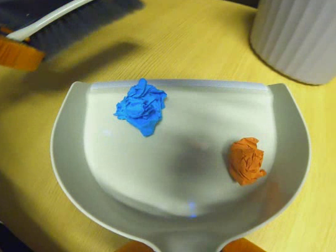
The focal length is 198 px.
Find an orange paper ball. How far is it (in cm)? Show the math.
Location: (246, 160)
Edges: (227, 163), (263, 159)
Size in the image = √((263 − 227)² + (163 − 159)²) = 36 px
True size ≈ 2.9 cm
Distance = focal length × true size / size in the image = 198 × 2.9 / 36 = 15.9 cm
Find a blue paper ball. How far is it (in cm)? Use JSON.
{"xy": [141, 105], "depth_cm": 16.0}
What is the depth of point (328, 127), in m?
0.224
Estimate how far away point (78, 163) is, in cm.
13.9
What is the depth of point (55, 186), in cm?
18.9
